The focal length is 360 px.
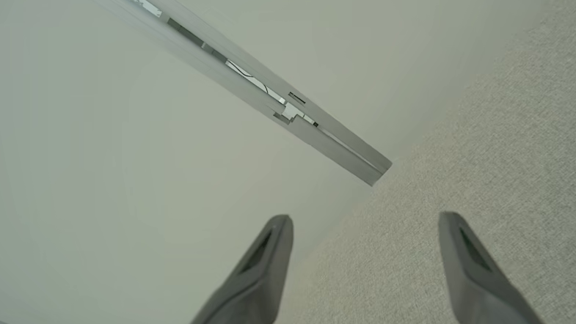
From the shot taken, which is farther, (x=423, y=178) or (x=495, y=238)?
(x=423, y=178)

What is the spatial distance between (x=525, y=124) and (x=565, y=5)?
0.156 meters

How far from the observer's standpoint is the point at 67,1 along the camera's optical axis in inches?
28.04

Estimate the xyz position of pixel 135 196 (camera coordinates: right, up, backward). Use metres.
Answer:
(-0.335, -0.080, -0.871)

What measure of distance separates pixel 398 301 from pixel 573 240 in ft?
0.451

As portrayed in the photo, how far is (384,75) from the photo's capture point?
684 millimetres

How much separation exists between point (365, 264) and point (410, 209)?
7.1 cm

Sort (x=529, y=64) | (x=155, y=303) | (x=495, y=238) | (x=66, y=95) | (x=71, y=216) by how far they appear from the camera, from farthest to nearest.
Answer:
(x=155, y=303)
(x=71, y=216)
(x=66, y=95)
(x=529, y=64)
(x=495, y=238)

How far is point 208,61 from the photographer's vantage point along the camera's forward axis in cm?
72.1

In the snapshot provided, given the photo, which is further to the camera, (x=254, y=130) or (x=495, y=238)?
(x=254, y=130)

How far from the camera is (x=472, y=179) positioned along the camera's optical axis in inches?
10.85

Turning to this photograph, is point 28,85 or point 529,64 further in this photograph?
point 28,85

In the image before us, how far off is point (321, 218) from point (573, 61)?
0.639 m

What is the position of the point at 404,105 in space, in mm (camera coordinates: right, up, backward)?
(230, 113, -702)

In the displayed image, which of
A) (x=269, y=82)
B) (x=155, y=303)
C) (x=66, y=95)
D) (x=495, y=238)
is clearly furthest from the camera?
(x=155, y=303)

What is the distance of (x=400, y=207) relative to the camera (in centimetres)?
35.5

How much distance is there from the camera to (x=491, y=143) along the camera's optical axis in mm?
283

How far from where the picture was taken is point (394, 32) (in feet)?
2.135

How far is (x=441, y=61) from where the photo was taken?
25.91 inches

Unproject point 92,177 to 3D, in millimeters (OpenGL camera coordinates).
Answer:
(-416, -36, -861)

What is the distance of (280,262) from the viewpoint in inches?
3.77

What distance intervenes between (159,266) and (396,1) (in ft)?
2.656

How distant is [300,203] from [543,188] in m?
0.638
